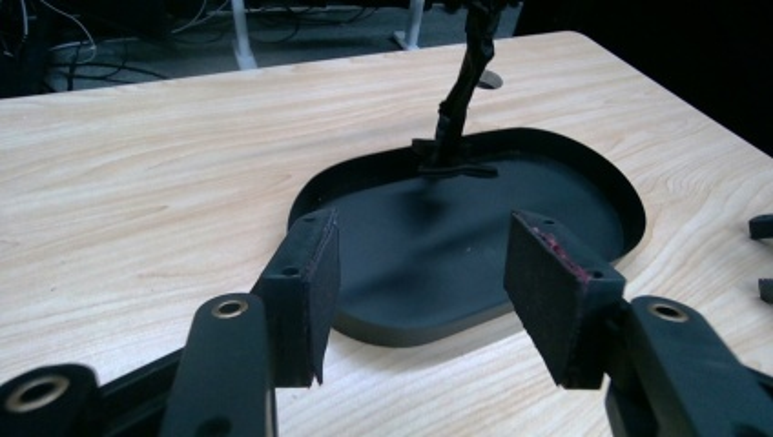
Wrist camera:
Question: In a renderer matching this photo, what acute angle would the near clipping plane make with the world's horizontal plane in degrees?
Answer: 41

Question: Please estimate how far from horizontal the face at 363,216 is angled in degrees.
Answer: 0

